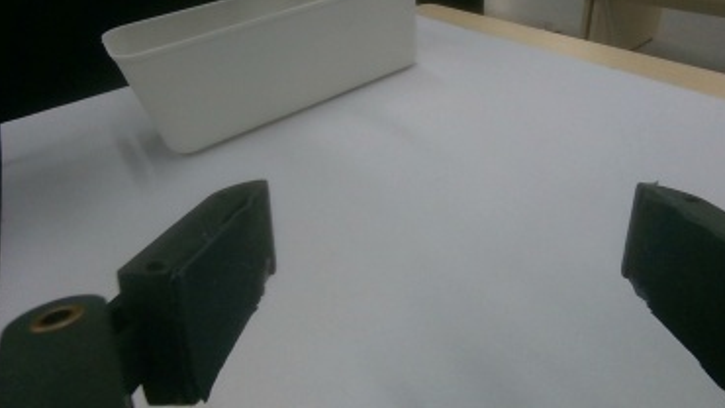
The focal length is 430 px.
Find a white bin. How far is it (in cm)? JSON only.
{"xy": [232, 61], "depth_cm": 34.4}
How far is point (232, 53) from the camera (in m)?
0.341
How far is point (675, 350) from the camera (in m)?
0.191
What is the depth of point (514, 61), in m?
0.451
